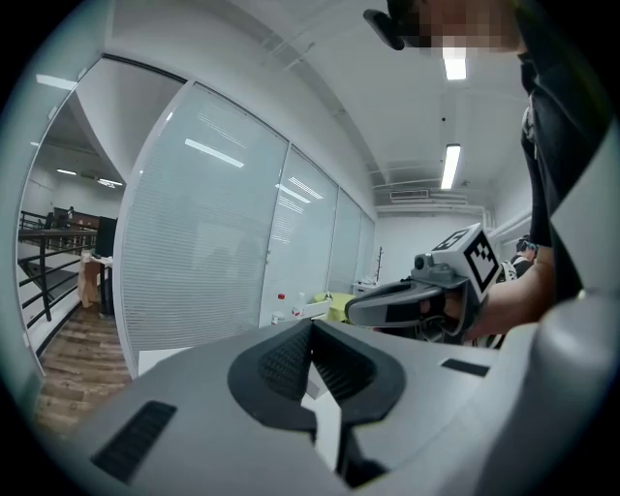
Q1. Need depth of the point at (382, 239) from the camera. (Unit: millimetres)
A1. Approximately 3750 millimetres.

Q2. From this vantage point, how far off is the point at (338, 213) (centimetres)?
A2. Estimated at 226.4 centimetres.

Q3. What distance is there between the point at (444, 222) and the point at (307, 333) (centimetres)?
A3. My estimate is 456.7 centimetres.

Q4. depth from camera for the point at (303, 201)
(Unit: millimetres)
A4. That's 1654 millimetres.

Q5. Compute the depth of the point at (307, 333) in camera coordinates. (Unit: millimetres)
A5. Somewhere near 97 millimetres.

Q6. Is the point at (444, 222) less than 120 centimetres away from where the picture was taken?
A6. no

